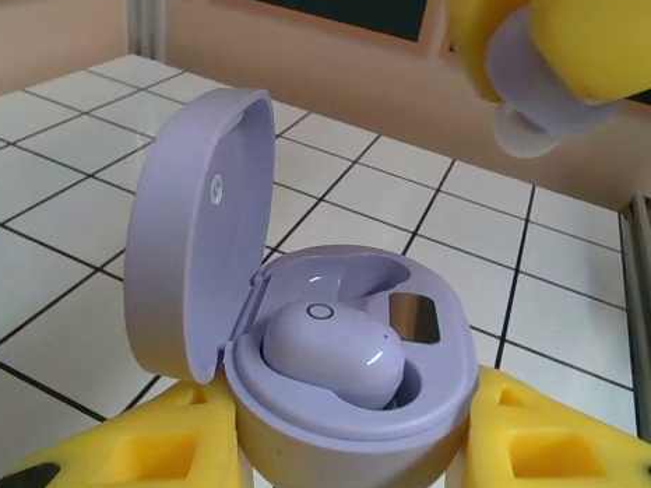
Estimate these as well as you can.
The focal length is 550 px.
Operator: If the image's left-right axis were kept as is, which side of the seated earbud at [331, 350] would the held earbud at [542, 97] be on: left or right?
Robot: right
Operator: Printing this photo line by line beginning at the top, would the seated earbud at [331, 350] start printing earlier than the held earbud at [542, 97]?
Robot: no
Operator: Suppose a robot labels objects in order along a horizontal pass, and the held earbud at [542, 97] gets an earlier label than the seated earbud at [331, 350]. Did it start at the left or right?
Robot: right
